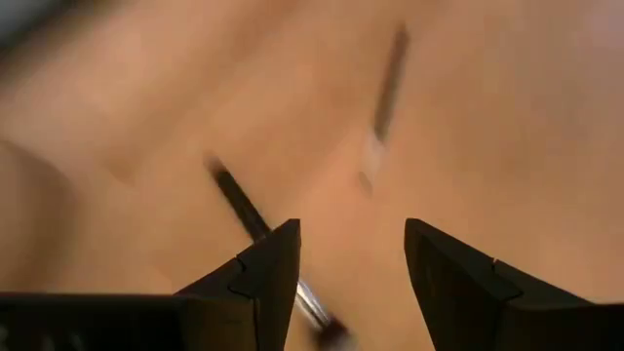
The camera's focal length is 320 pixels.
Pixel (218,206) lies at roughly 19.8 cm from the camera.
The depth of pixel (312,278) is 18.5 cm.
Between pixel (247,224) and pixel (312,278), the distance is 5.1 cm.
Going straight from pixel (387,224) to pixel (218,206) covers 10.6 cm.
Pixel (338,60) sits 24.1 cm from the camera.
